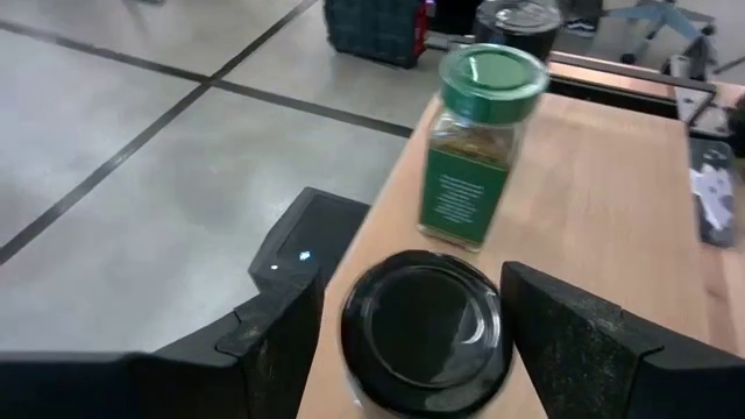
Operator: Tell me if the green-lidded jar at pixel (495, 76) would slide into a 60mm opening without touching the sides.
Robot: Yep.
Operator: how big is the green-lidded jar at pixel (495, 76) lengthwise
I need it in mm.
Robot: 108
